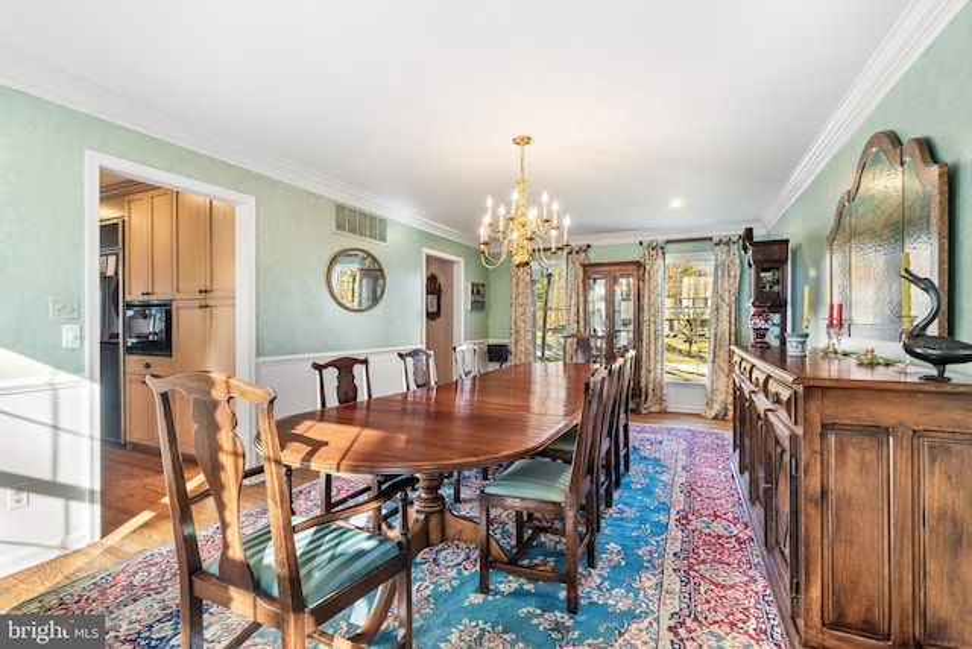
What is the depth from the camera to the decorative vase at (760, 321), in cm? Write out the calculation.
Edge pixels: (762, 303), (758, 346)
Actual size across the line of sight ≈ 31.8 cm
Size in pixels = √((762 - 758)² + (346 - 303)²) = 43 px
Focal length ≈ 460 px
Distance from the camera = focal length × actual size / size in pixels = 460 × 31.8 / 43 = 340.2 cm
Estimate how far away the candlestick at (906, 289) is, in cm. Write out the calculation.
Edge pixels: (905, 251), (905, 328)
Actual size across the line of sight ≈ 32.5 cm
Size in pixels = 328 - 251 = 77 px
Distance from the camera = focal length × actual size / size in pixels = 460 × 32.5 / 77 = 194.2 cm
